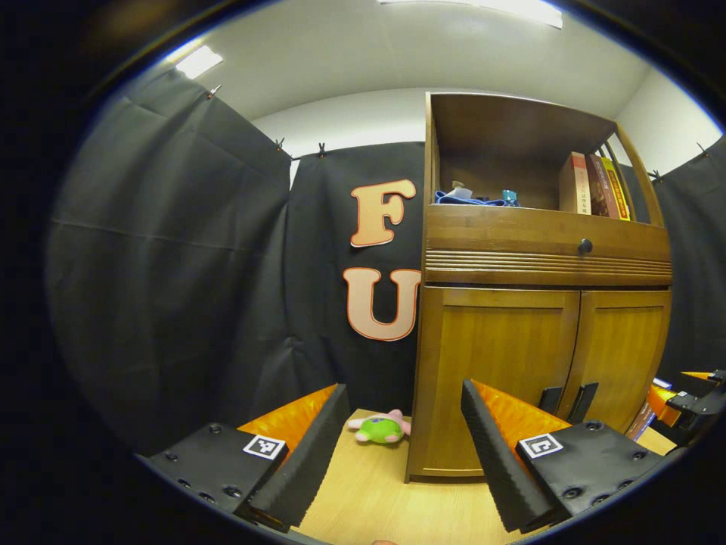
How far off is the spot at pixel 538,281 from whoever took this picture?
Roughly 0.309 metres.
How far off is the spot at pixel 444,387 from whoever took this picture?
Roughly 0.351 metres.
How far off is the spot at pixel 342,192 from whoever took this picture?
Roughly 1.059 metres.
